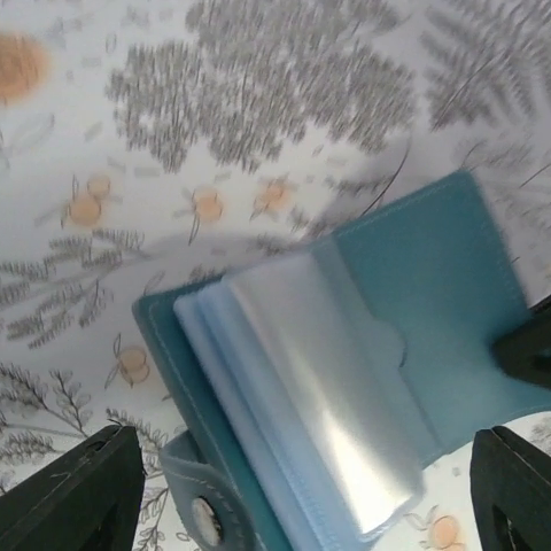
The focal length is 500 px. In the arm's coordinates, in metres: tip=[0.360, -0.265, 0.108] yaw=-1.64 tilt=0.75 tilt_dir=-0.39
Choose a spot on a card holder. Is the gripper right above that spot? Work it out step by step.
Card holder: at (420, 292)
Spot straight below the gripper: (257, 438)
Gap right in the image ≈ 0.069 m
Gap up in the image ≈ 0.053 m
Image right, in the arm's axes = (cos(yaw), sin(yaw)) = (cos(-1.64), sin(-1.64)) = (-0.069, -0.998)
Image up, in the arm's axes = (-sin(yaw), cos(yaw)) = (0.998, -0.069)
Move = gap right * image right + gap up * image up = 0.069 * (-0.069, -0.998) + 0.053 * (0.998, -0.069) = (0.048, -0.073) m
New position = tip + move = (0.360, -0.265) + (0.048, -0.073) = (0.408, -0.338) m
Length of the move = sqrt(0.048^2 + (-0.073)^2) = 0.087 m
Lined up (within 0.02 m)? 0.087 >= 0.02, so no
